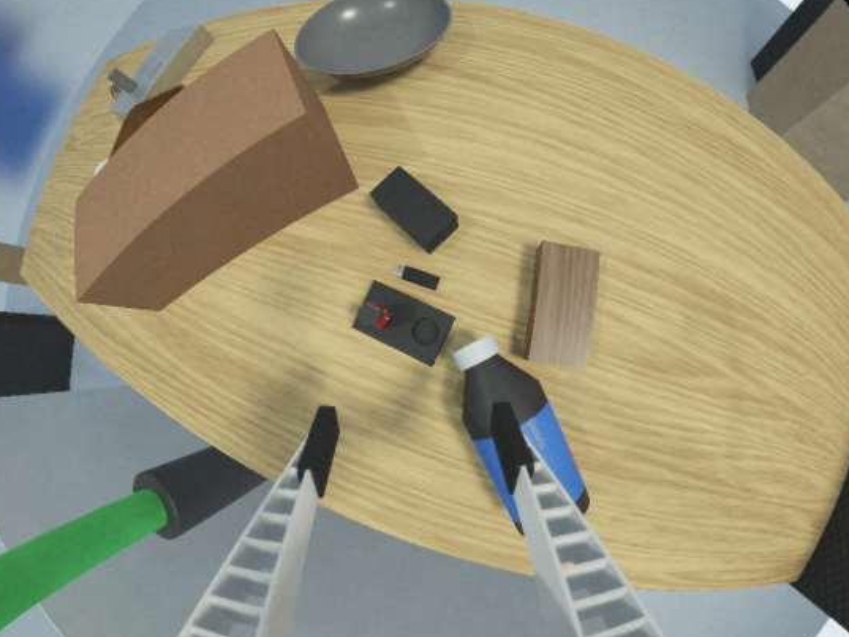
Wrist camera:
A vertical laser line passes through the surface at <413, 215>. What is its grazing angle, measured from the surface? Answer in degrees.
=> 90
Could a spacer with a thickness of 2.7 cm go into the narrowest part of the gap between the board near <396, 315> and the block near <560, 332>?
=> yes
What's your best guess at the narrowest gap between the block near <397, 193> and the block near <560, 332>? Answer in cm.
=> 6.4
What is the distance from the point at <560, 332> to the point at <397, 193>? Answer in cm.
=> 15.6
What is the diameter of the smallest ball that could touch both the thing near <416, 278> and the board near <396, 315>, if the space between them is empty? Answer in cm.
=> 1.0
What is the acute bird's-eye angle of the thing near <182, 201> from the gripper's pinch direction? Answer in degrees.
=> 22
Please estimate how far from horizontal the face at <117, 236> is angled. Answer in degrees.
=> 0
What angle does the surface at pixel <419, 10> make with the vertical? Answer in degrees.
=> 47
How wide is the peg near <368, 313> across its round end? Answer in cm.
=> 1.6
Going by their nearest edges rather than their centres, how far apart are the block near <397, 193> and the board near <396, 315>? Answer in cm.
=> 3.6
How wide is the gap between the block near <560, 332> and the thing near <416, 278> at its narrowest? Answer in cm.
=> 7.2
